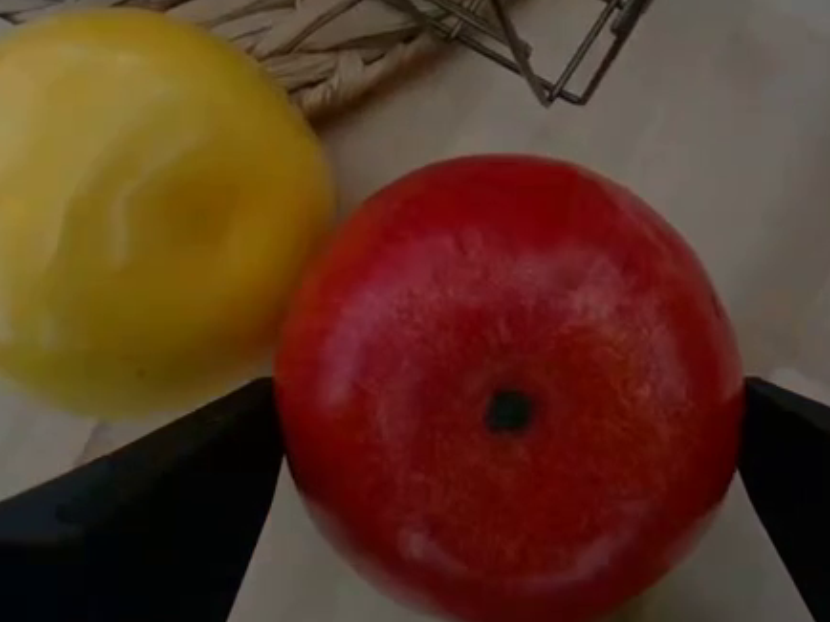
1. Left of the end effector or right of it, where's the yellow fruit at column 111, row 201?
left
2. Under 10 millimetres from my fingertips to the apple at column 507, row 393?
no
